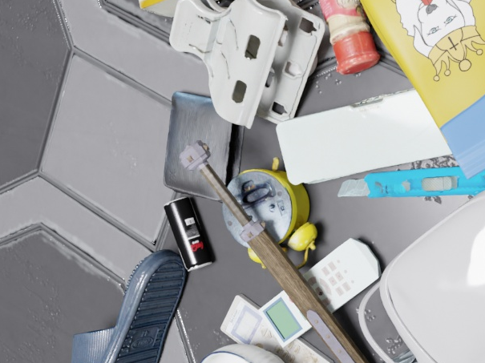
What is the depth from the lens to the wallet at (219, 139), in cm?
81.4
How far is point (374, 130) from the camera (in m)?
0.67
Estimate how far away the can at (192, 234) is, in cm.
83.9
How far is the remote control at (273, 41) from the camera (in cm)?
76.4
